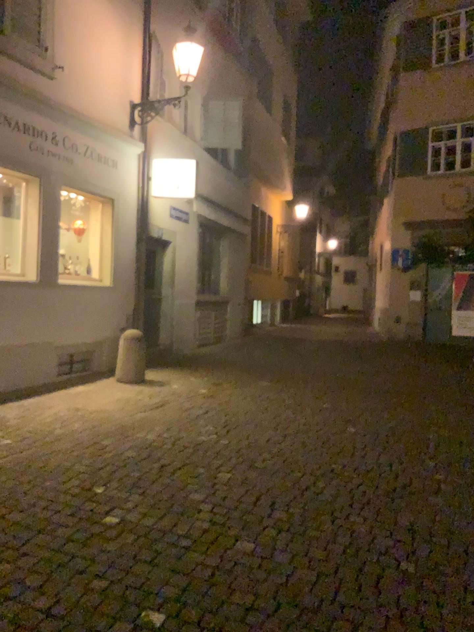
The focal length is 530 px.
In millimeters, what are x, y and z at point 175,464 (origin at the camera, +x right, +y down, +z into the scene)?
(-470, 1199, 4102)

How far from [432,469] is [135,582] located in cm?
281

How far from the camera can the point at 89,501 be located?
11.1 ft

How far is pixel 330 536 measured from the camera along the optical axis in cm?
314

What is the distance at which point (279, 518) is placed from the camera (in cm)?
332

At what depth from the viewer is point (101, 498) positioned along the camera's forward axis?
341 cm

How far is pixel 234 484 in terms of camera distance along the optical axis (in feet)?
12.5

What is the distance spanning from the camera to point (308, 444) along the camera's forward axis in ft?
15.8

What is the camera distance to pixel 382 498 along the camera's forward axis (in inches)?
147

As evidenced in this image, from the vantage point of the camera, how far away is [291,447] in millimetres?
4723

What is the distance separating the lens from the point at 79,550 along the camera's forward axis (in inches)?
110

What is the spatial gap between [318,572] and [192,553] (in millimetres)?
671

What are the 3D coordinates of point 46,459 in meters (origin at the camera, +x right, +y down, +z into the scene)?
(-1.43, 1.13, 4.00)

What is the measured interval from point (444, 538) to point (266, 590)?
4.38 feet

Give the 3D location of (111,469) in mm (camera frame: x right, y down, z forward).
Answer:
(-918, 1176, 3900)
